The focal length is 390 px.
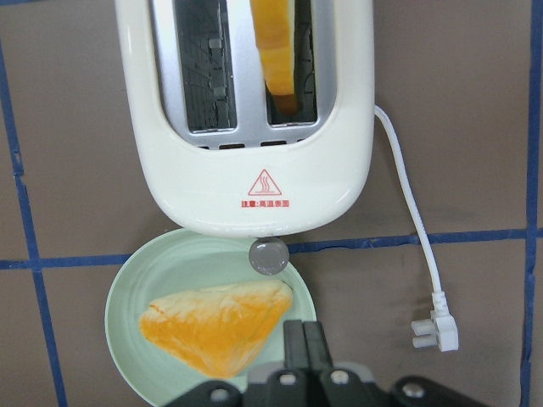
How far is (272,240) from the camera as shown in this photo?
0.777ft

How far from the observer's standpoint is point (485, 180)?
36.0cm

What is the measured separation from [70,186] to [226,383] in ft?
1.09

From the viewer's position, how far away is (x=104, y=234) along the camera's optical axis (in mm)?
383

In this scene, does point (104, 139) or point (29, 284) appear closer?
point (104, 139)

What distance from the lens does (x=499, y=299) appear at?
0.38 meters

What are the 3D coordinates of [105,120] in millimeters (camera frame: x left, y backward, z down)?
(159, -365, -75)

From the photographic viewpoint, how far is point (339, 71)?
19.6 centimetres

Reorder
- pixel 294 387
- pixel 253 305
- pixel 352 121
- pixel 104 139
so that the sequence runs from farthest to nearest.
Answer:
pixel 104 139 > pixel 253 305 > pixel 352 121 > pixel 294 387

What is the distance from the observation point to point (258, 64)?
0.20m

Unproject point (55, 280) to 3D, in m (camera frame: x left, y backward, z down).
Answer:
(0.222, -0.393, 0.080)

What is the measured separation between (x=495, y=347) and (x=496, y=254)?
96 mm

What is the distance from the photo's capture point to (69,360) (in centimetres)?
40.8

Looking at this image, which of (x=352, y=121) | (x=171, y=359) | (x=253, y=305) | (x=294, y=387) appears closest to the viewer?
(x=294, y=387)

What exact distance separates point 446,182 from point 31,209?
0.40 meters

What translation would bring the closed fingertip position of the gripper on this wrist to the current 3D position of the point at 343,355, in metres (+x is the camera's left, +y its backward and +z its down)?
(-0.056, -0.235, 0.096)

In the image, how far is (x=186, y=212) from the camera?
0.21m

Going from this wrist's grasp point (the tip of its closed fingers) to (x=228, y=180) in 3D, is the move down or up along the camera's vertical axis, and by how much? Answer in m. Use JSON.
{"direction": "up", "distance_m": 0.071}

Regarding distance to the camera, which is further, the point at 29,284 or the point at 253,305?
the point at 29,284

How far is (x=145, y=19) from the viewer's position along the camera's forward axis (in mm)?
196

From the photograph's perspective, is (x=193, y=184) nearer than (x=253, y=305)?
Yes

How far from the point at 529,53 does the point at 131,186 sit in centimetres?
37.9

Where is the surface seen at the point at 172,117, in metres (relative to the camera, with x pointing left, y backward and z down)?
(0.055, -0.207, -0.044)

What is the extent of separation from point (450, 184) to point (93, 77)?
0.34 metres

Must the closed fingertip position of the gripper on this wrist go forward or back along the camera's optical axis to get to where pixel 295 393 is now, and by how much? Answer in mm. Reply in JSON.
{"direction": "back", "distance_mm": 53}

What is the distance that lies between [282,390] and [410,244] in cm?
29.3

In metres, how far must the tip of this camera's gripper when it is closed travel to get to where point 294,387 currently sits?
0.05
